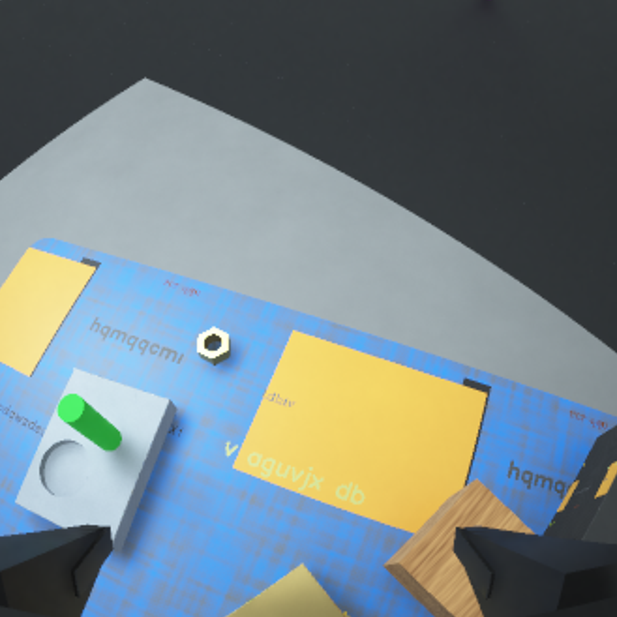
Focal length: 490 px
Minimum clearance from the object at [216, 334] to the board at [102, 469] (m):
0.036 m
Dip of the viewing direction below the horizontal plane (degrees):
59°
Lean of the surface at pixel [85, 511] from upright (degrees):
90°
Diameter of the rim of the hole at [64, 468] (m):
0.035 m
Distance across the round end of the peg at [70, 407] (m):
0.015 m
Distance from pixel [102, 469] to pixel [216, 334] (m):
0.109 m
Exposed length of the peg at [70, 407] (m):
0.053 m
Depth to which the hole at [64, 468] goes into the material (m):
0.006 m
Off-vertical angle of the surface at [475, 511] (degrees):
90°
